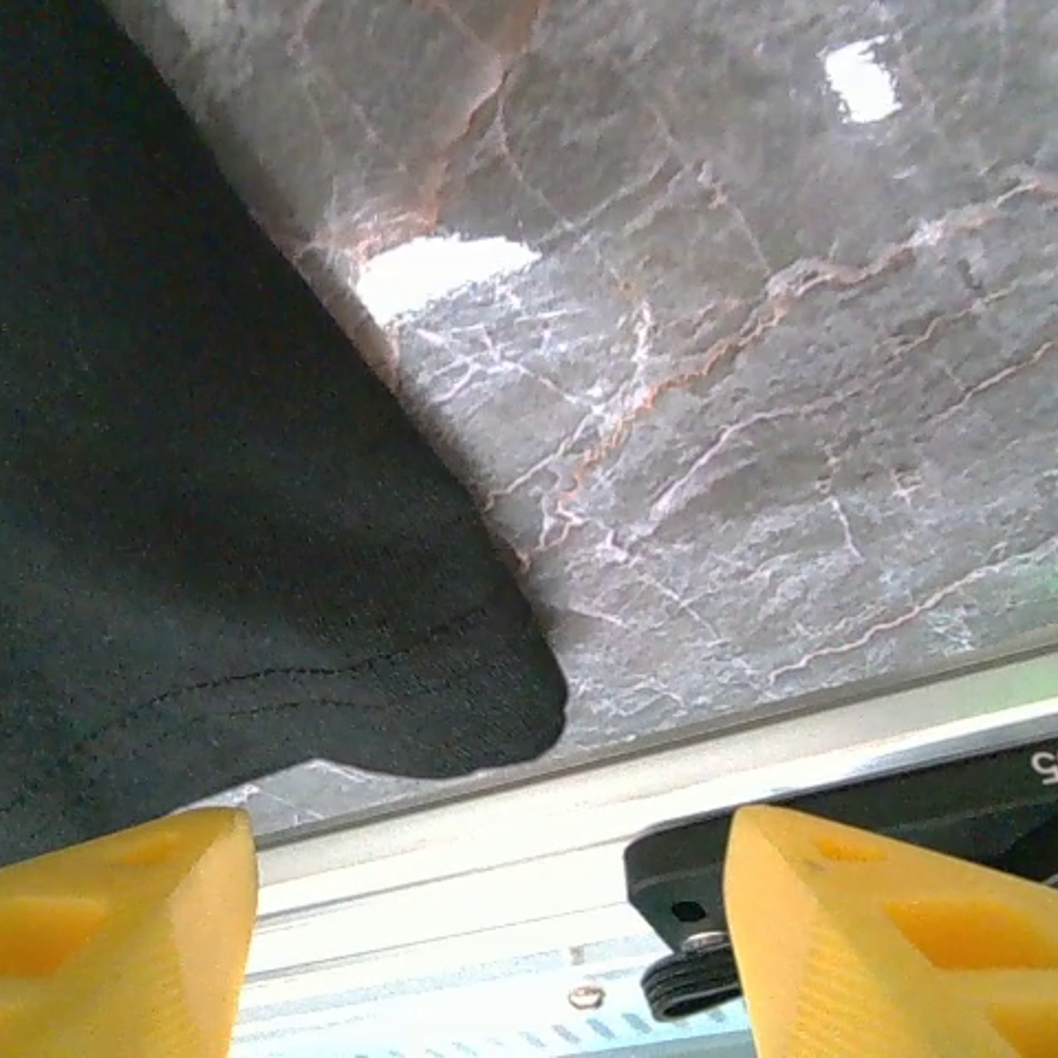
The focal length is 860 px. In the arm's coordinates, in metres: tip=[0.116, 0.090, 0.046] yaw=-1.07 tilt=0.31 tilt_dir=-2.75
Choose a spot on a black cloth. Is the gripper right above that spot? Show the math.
Black cloth: at (122, 556)
Going straight down, the gripper lands at: (498, 609)
Offset right in the picture ≈ -0.050 m
Offset up in the picture ≈ 0.009 m
Picture right, in the arm's axes = (cos(yaw), sin(yaw)) = (cos(-1.07), sin(-1.07)) = (0.480, -0.877)
Picture up, in the arm's axes = (-sin(yaw), cos(yaw)) = (0.877, 0.480)
Move = offset right × picture right + offset up × picture up = -0.050 × (0.480, -0.877) + 0.009 × (0.877, 0.480) = (-0.016, 0.048) m
New position = tip + move = (0.116, 0.090) + (-0.016, 0.048) = (0.100, 0.138) m
Length of the move = √((-0.016)² + 0.048²) = 0.051 m
Lined up (within 0.02 m)? 0.051 ≥ 0.02, so no
